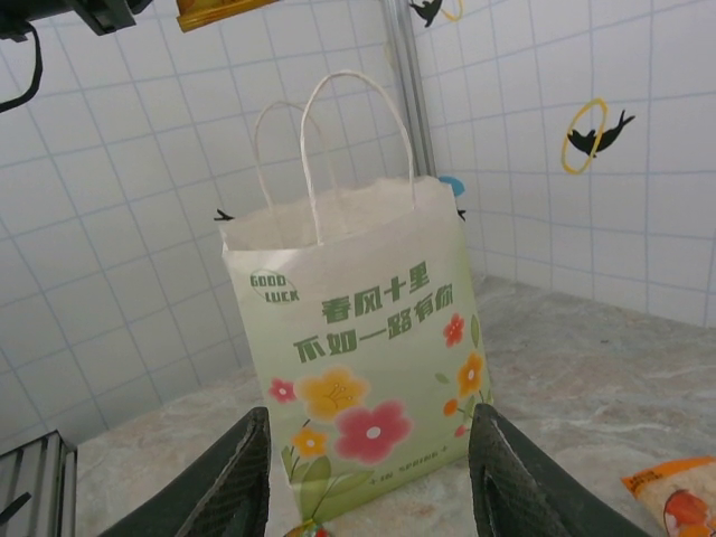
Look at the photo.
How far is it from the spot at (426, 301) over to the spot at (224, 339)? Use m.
about 0.505 m
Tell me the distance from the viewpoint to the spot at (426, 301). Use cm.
about 33.4 cm
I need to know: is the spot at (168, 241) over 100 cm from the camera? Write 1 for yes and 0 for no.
0
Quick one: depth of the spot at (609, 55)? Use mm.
about 541 mm
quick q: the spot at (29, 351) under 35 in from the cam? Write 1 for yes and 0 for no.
1
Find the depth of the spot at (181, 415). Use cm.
about 60.4 cm
